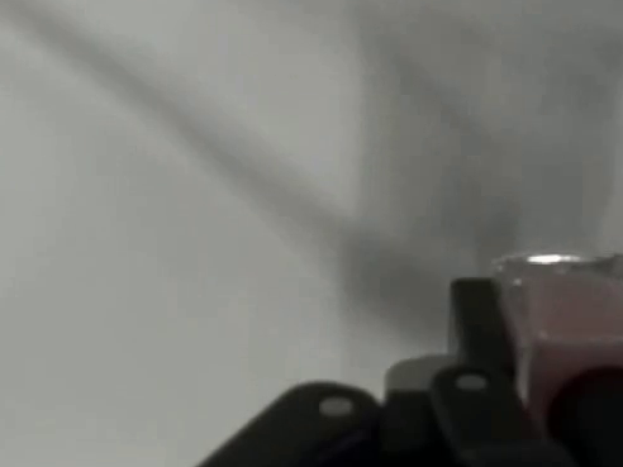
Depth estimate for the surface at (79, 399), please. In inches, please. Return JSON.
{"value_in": 8.5}
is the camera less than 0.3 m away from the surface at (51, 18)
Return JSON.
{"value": true}
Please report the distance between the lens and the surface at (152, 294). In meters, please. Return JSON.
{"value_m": 0.207}
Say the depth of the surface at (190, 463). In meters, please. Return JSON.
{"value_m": 0.219}
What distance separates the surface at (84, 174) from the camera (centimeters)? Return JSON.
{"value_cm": 20.1}
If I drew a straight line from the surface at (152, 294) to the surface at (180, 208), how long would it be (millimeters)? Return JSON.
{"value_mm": 21}
